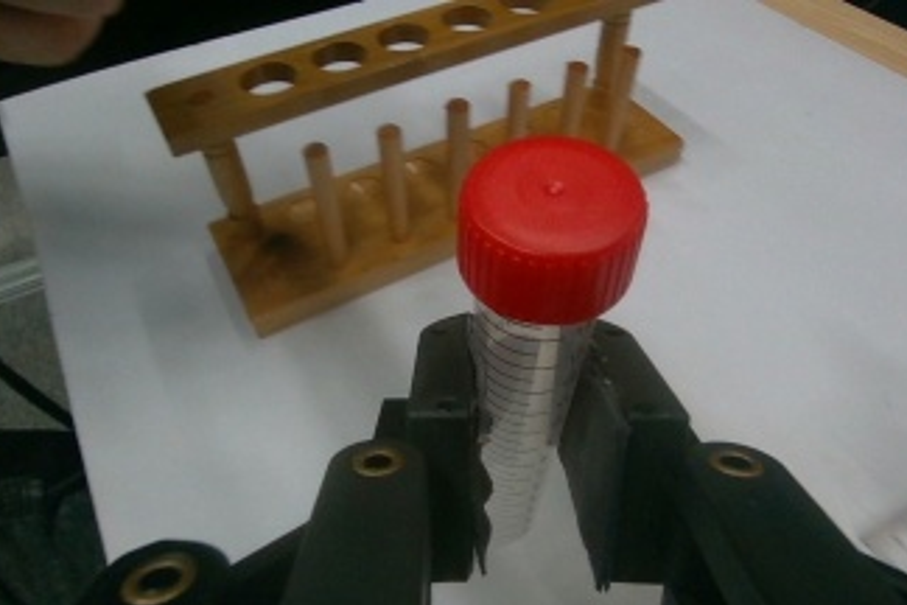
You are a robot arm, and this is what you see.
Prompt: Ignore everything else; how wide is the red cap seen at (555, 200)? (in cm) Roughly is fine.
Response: roughly 2 centimeters

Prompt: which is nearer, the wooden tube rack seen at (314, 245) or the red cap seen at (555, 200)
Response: the red cap

